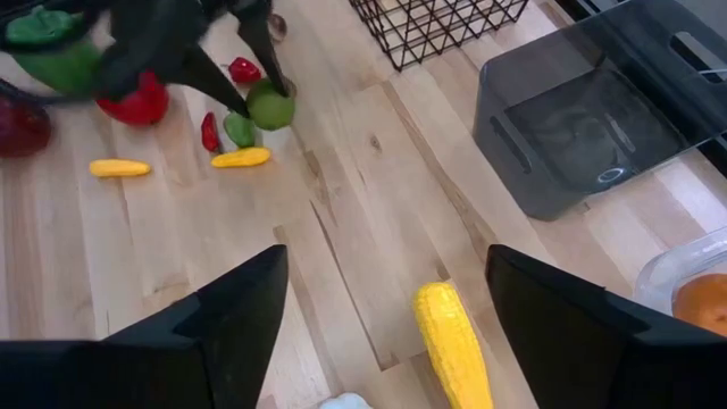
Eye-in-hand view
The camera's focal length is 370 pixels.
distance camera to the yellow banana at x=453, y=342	274 mm
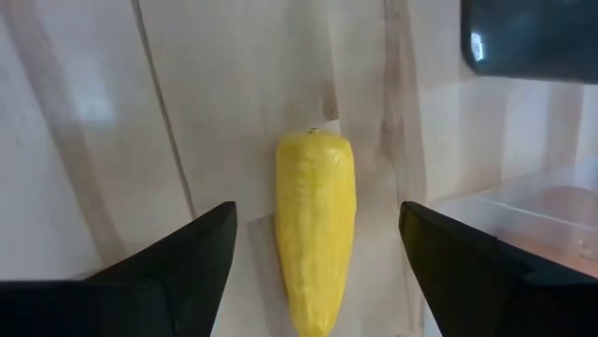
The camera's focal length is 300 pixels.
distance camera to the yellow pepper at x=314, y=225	141 mm
